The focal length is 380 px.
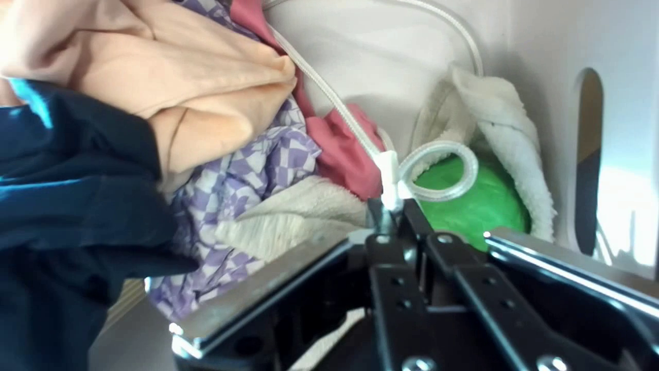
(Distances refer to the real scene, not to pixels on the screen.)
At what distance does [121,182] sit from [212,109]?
0.063 metres

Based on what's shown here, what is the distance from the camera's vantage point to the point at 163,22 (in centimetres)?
22.2

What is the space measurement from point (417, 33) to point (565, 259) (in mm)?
229

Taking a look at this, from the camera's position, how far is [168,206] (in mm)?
219

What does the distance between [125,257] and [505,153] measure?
22.4 centimetres

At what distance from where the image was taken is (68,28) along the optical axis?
0.192 meters

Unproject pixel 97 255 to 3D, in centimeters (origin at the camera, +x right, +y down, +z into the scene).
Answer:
(-12.1, 3.5, 19.6)

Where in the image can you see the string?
[354,126]

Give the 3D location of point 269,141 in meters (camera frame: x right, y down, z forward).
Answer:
(-0.040, -0.029, 0.247)

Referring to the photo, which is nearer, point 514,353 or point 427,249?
point 514,353

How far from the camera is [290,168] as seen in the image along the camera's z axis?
0.248m

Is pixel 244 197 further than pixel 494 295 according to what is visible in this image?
Yes

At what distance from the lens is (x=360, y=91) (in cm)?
30.8

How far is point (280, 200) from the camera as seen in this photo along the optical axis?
233 mm

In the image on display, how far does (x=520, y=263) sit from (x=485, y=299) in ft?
0.110

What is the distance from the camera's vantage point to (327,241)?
0.125m

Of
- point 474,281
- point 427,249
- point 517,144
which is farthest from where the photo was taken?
point 517,144

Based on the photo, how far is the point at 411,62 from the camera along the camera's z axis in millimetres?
297
